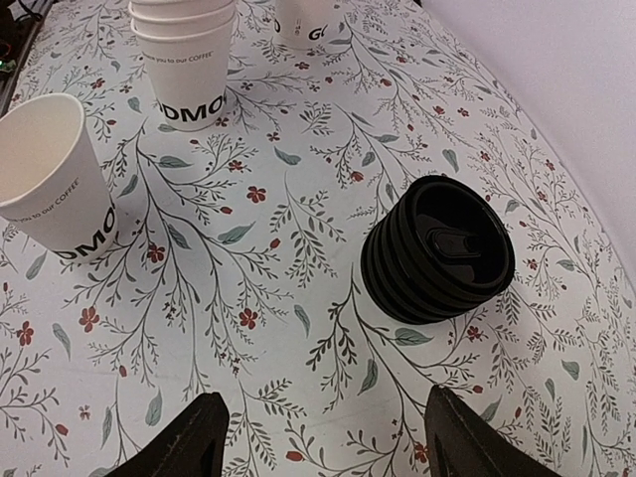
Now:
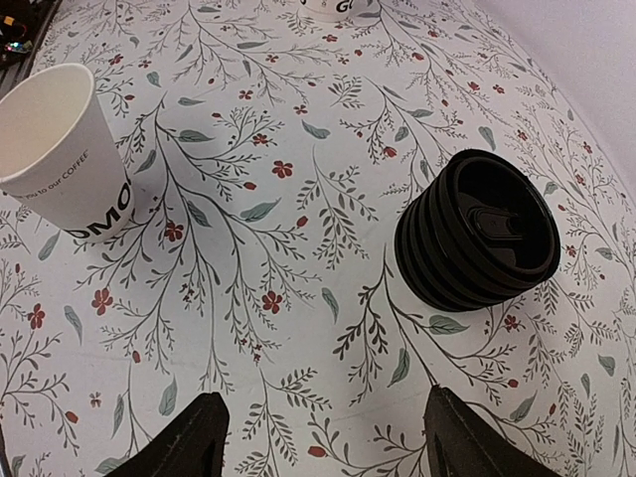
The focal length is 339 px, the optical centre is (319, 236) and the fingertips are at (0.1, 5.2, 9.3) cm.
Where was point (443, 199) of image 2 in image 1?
[402, 223]
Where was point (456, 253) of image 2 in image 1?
[415, 272]
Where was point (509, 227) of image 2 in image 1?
[466, 245]
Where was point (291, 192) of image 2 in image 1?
[265, 216]
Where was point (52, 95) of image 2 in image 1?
[44, 124]
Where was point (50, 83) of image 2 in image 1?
[42, 112]
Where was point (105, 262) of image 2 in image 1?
[91, 282]
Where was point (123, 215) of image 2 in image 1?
[108, 237]
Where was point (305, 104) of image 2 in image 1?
[278, 131]
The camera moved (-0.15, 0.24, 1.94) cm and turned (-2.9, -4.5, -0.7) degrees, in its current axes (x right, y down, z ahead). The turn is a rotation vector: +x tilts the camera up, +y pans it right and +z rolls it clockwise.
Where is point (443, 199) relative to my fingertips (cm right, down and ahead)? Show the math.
In image 1: (402, 223)
Lens distortion: too large to triangulate
Depth: about 16.7 cm
Right of the camera: about 6.4 cm
Down from the camera: about -1.9 cm
Offset = (right, down, depth) - fingertips = (6.4, -1.9, 16.7) - (0.1, 5.2, 9.3) = (6.3, -7.1, 7.4) cm
Between the fingers? no
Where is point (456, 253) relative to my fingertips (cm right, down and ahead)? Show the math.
In image 1: (415, 272)
Lens distortion: too large to triangulate
Depth: about 16.2 cm
Right of the camera: about 6.9 cm
Down from the camera: about 0.9 cm
Offset = (right, down, depth) - fingertips = (6.9, 0.9, 16.2) - (0.1, 5.2, 9.3) = (6.8, -4.3, 6.9) cm
Between the fingers? no
